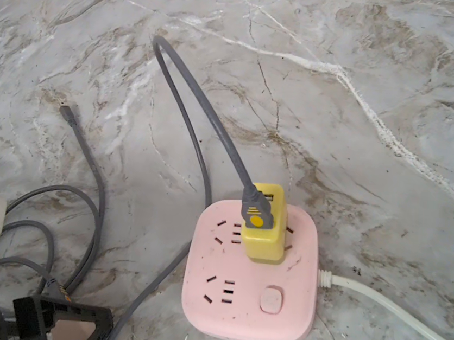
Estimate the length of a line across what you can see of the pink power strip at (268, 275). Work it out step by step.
Physical size ~ 9.7 cm
Edges: (186, 267), (317, 280)
Size in pixels = sqrt((317 - 186)**2 + (280 - 267)**2) = 132 px
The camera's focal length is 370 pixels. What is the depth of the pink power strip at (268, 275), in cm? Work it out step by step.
Distance = focal length * physical size / size in pixels = 370 * 9.7 / 132 = 27.2 cm
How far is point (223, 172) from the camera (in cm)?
35.2
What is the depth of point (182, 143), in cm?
37.8
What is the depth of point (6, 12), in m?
0.575
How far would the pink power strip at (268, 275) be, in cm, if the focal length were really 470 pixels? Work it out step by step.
Distance = focal length * physical size / size in pixels = 470 * 9.7 / 132 = 34.5 cm
